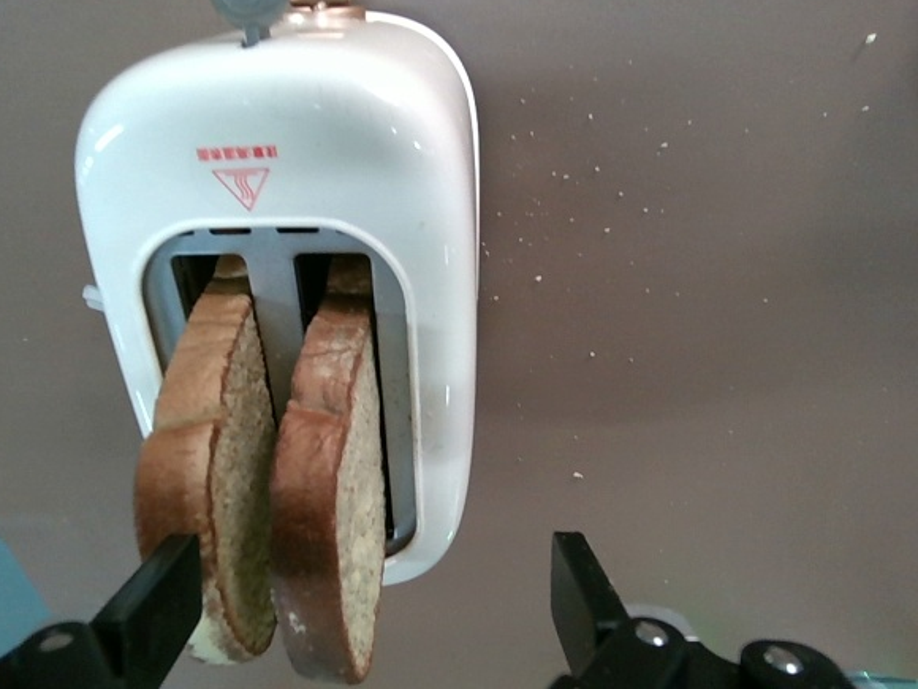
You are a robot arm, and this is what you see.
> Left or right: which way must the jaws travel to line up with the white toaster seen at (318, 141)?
left
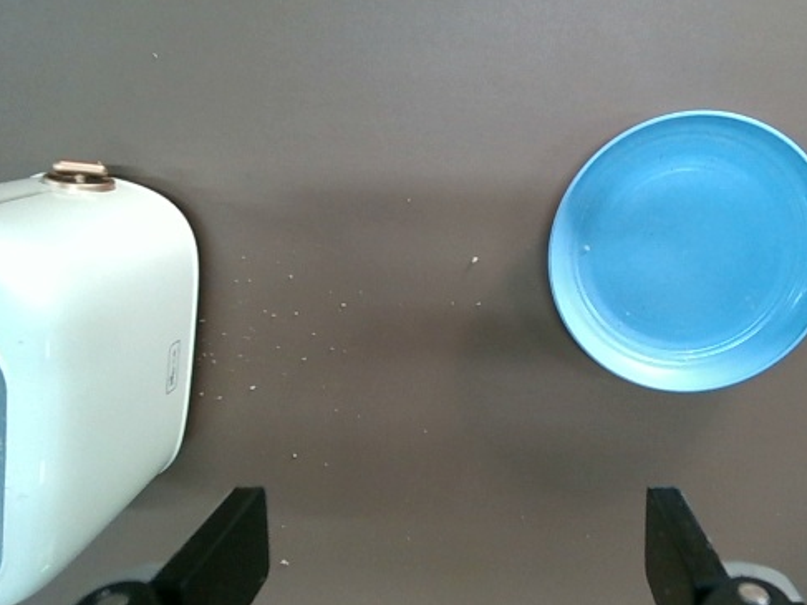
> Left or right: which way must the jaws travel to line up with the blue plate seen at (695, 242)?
right
